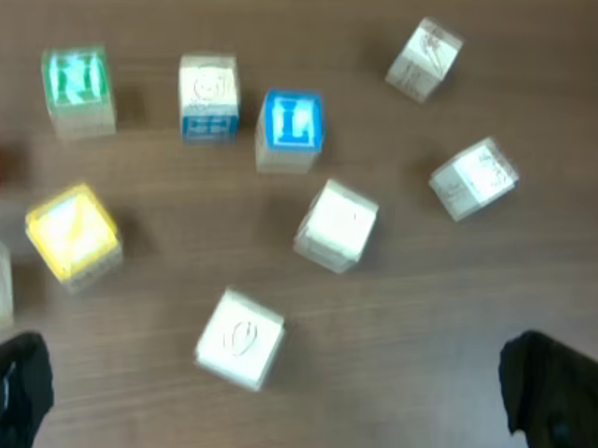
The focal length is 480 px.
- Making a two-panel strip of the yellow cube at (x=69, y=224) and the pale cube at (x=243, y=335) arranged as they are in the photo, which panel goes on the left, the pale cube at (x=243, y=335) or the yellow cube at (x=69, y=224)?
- the yellow cube
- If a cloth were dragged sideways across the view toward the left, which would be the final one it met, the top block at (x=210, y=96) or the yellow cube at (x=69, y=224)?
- the yellow cube
